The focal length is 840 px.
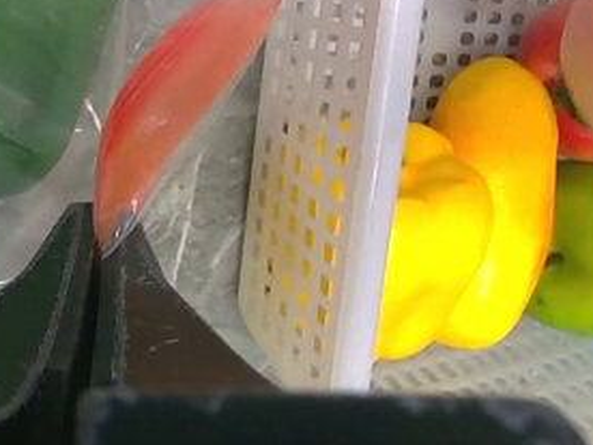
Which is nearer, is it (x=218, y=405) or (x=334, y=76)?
(x=218, y=405)

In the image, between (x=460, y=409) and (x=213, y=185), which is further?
(x=213, y=185)

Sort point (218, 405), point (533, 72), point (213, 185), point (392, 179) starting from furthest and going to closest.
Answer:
point (533, 72) → point (213, 185) → point (392, 179) → point (218, 405)

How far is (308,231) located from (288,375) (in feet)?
0.174

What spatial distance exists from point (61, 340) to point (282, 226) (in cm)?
20.9

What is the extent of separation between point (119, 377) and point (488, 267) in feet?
0.902

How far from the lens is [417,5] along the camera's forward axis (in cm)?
22.0

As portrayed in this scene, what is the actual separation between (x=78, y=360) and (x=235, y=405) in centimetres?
5.2

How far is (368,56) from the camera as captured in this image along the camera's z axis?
0.226m

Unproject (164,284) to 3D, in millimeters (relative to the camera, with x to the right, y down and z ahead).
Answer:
(-17, 8, 107)

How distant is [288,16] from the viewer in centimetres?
28.3

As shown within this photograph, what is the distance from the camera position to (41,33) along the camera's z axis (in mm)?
219

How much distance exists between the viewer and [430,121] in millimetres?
367

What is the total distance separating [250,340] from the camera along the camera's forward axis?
1.189 ft

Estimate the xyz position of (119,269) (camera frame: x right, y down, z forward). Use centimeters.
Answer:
(-2.3, 0.6, 11.1)

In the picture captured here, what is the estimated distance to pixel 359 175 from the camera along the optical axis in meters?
0.233

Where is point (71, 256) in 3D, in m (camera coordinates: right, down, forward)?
(-0.031, 0.005, 0.114)

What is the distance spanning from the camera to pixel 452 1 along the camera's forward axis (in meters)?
0.369

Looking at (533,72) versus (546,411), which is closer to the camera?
(546,411)

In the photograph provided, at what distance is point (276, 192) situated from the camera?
297mm

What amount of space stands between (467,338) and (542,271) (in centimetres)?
5.9

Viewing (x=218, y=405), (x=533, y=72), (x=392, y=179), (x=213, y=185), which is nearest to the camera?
(x=218, y=405)

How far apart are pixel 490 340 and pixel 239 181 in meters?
0.119
